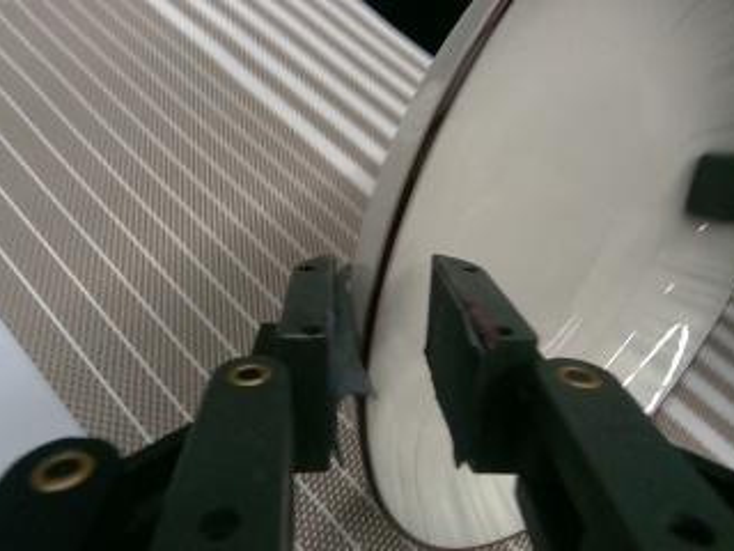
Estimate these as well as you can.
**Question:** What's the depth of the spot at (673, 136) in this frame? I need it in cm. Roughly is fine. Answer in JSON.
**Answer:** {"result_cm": 17}

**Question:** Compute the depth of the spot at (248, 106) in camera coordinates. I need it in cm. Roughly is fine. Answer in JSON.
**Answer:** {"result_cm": 25}

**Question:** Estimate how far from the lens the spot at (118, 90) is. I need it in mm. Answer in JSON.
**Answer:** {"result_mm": 224}

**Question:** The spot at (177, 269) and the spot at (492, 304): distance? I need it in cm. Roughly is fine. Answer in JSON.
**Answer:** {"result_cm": 13}

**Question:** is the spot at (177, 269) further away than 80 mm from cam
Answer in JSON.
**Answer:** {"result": true}

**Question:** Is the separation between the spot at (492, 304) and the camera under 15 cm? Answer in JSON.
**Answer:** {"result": true}

